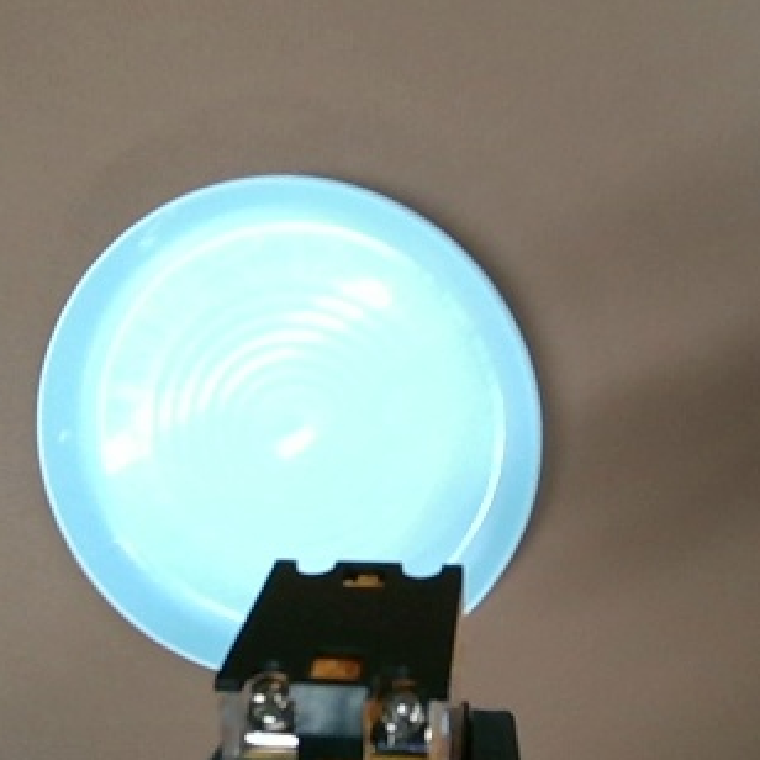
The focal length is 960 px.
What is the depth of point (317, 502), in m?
0.360
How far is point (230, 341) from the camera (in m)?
0.352
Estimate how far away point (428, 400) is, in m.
0.350
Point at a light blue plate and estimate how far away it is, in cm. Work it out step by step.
Location: (287, 373)
Edges: (44, 467), (526, 351)
Size in pixels = √((526 - 44)² + (467 - 351)²) = 496 px
True size ≈ 18.3 cm
Distance from the camera = focal length · true size / size in pixels = 960 · 18.3 / 496 = 35.4 cm
